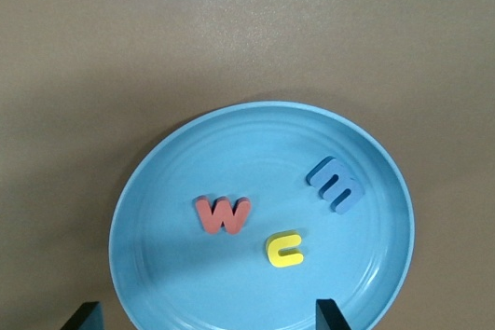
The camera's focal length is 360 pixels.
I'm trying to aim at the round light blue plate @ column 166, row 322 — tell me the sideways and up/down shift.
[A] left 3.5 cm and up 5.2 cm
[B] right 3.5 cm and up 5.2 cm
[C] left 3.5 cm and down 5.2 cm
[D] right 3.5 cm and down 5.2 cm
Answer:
[C] left 3.5 cm and down 5.2 cm
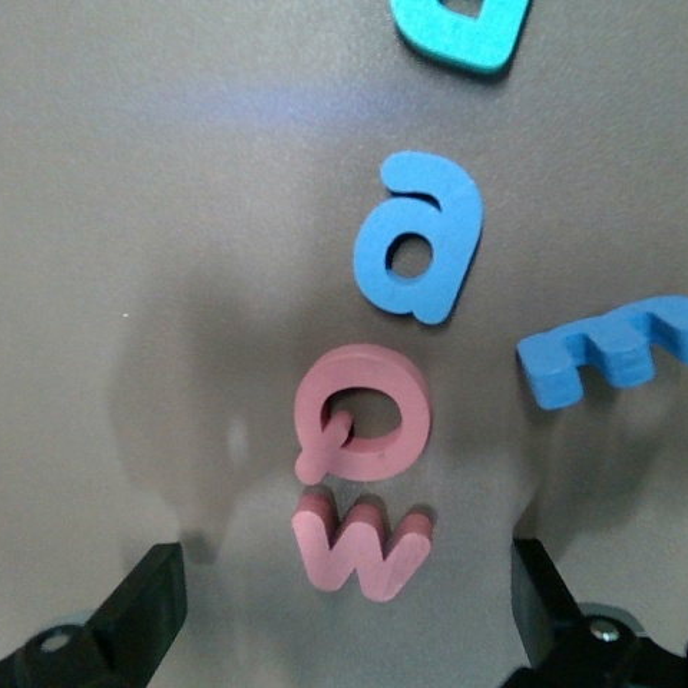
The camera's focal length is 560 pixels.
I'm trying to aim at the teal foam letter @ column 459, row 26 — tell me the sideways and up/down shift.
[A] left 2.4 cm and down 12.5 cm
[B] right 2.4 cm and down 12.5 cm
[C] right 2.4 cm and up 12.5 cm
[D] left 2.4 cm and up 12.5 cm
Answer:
[C] right 2.4 cm and up 12.5 cm
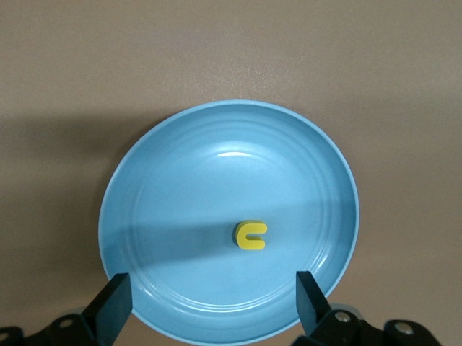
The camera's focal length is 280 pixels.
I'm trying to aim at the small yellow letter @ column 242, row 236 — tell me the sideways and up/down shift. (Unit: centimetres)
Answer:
Right 2.0 cm and up 0.3 cm.
